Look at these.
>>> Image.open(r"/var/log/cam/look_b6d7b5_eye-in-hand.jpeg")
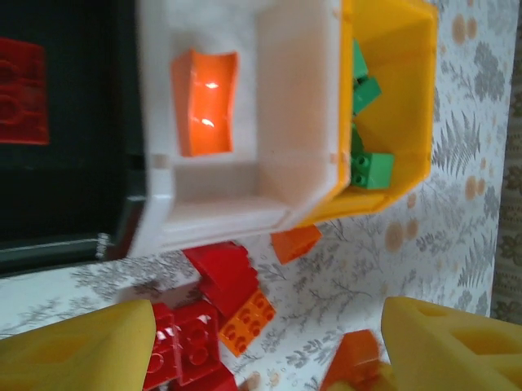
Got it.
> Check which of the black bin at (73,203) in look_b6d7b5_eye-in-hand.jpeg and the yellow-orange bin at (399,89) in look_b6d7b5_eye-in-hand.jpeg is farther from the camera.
yellow-orange bin
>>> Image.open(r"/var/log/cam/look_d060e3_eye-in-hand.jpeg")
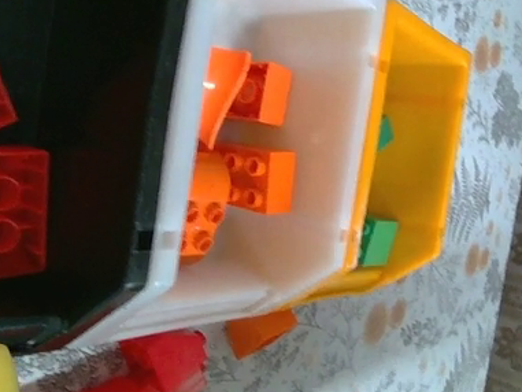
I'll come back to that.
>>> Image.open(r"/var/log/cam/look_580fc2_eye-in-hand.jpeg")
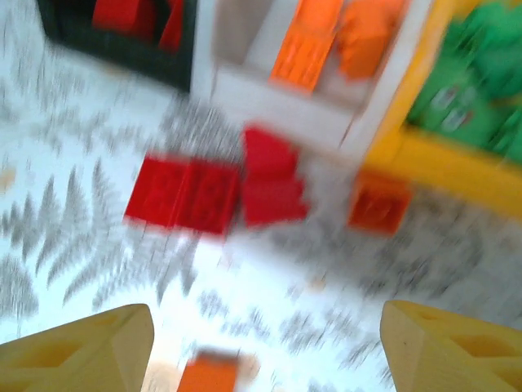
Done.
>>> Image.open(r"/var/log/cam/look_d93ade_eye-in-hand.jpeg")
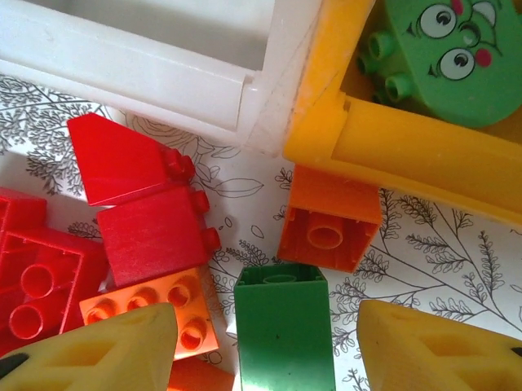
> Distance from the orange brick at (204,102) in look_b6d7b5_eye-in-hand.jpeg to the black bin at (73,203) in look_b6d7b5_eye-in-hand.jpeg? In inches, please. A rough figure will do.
4
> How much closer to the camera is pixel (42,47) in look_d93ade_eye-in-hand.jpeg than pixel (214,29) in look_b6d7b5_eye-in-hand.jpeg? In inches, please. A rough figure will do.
5
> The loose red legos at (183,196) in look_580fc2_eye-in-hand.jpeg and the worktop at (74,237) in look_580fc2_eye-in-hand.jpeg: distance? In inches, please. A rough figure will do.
4
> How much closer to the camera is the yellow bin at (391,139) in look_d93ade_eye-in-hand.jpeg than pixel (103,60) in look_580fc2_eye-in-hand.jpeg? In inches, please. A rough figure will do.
5
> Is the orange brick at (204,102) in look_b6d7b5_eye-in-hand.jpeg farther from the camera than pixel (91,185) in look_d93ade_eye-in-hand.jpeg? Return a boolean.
True
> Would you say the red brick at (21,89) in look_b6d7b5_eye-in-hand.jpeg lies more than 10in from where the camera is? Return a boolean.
False
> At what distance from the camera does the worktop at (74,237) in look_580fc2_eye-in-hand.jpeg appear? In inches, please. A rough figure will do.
9
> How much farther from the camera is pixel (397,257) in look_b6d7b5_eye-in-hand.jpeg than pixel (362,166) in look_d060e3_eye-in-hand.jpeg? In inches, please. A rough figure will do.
5
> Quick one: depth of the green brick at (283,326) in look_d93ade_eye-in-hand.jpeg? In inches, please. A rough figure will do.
4
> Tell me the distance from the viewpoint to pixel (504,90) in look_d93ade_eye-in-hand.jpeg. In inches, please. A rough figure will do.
4
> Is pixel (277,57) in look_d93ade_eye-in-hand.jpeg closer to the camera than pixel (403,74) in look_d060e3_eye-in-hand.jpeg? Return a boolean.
True
